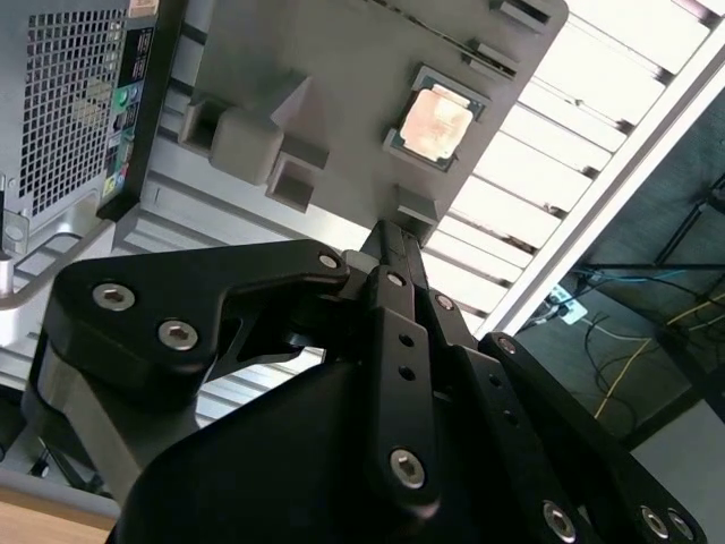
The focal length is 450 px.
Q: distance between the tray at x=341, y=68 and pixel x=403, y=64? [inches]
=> 1.7 inches
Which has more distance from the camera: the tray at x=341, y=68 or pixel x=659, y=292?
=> pixel x=659, y=292
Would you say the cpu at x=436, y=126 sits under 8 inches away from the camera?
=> nope
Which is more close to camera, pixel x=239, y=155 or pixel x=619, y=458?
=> pixel x=619, y=458
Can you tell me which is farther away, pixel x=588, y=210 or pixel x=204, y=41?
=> pixel x=588, y=210
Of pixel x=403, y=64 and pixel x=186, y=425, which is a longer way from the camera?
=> pixel x=403, y=64
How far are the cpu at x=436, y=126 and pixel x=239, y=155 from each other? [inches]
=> 6.5 inches
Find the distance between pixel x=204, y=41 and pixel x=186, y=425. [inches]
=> 12.6 inches
